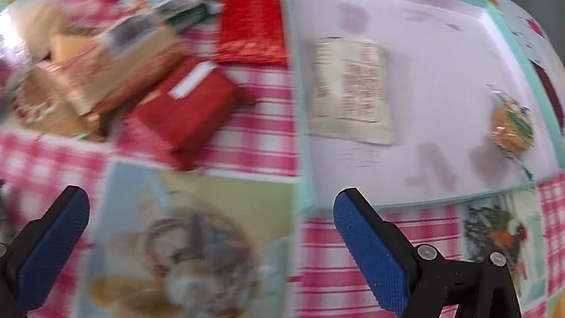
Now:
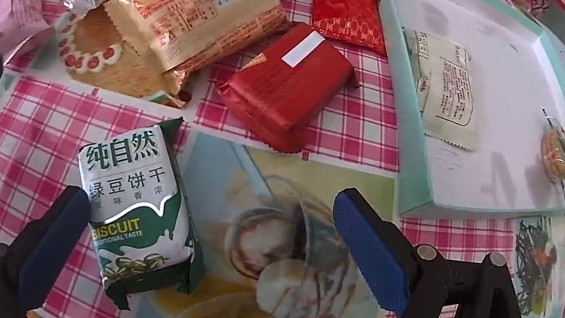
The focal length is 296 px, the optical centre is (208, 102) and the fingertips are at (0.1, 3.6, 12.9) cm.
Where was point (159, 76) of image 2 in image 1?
[78, 120]
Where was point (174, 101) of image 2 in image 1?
[94, 138]
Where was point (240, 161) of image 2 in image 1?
[148, 181]
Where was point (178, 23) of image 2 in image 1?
[85, 77]
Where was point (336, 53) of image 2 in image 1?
[222, 80]
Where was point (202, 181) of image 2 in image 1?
[119, 200]
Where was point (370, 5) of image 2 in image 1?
[276, 21]
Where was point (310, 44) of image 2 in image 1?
[197, 75]
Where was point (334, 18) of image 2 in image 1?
[237, 41]
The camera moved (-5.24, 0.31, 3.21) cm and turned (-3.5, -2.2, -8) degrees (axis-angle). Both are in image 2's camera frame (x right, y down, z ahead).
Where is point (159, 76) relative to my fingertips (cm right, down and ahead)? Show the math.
Same point in image 1: (78, 120)
Lens distortion: too large to triangulate
Depth: about 15.3 cm
Right of the camera = (x - centre x) * depth / focal length = (159 - 208) * 15.3 / 296 = -2.5 cm
Down from the camera = (y - centre y) * depth / focal length = (76 - 102) * 15.3 / 296 = -1.3 cm
From the fingertips = (right, down, depth) - fingertips = (-2.5, -1.3, 15.3) - (0.1, 3.6, 12.9) = (-2.6, -4.9, 2.4) cm
Between the fingers? no
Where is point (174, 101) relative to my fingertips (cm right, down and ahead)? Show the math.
Same point in image 1: (94, 138)
Lens distortion: too large to triangulate
Depth: about 15.7 cm
Right of the camera = (x - centre x) * depth / focal length = (174 - 208) * 15.7 / 296 = -1.8 cm
Down from the camera = (y - centre y) * depth / focal length = (101 - 102) * 15.7 / 296 = -0.1 cm
From the fingertips = (right, down, depth) - fingertips = (-1.8, -0.1, 15.7) - (0.1, 3.6, 12.9) = (-1.9, -3.7, 2.8) cm
Between the fingers? no
